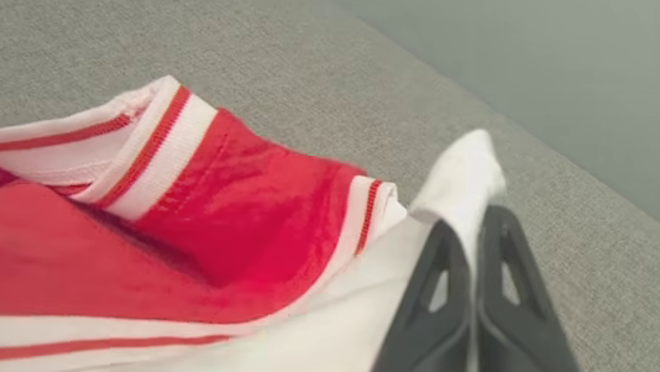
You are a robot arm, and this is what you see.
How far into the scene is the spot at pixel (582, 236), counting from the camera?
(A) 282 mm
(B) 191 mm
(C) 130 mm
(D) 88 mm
(A)
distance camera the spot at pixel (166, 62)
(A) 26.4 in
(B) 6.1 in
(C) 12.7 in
(C)
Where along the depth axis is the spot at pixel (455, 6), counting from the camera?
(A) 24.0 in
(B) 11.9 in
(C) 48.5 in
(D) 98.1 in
(A)
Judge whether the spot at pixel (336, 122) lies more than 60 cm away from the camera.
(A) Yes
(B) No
(B)
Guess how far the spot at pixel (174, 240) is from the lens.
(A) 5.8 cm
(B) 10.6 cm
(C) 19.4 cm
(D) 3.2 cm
(C)
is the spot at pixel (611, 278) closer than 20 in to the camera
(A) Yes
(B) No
(A)
